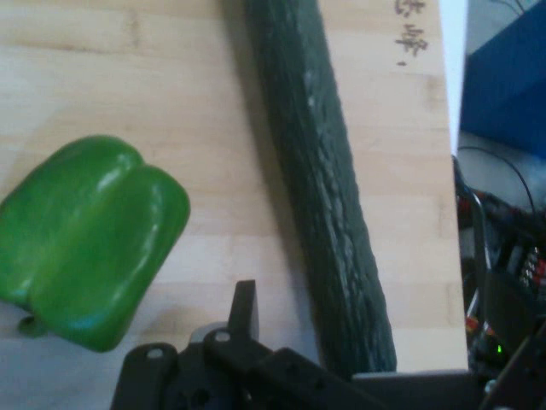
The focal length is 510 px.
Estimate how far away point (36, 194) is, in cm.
19.2
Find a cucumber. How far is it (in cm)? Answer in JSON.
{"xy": [328, 189], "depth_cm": 24.2}
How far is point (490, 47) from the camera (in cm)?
90.8
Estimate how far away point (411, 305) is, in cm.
27.7
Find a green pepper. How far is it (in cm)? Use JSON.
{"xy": [90, 248], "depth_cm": 19.2}
